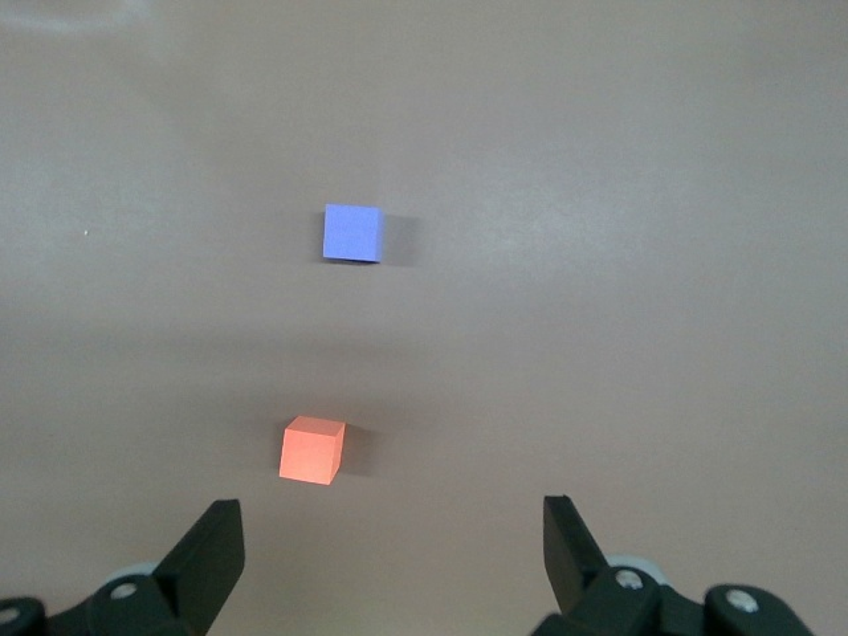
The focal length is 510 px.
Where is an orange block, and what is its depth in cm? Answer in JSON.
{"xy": [313, 440], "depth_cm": 60.6}
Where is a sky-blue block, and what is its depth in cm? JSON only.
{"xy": [351, 225], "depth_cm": 57.9}
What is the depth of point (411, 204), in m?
0.63
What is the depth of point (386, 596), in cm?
68.8
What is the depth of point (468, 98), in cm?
61.2
